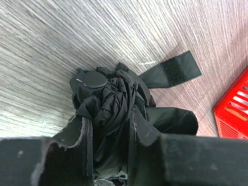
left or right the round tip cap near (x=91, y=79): left
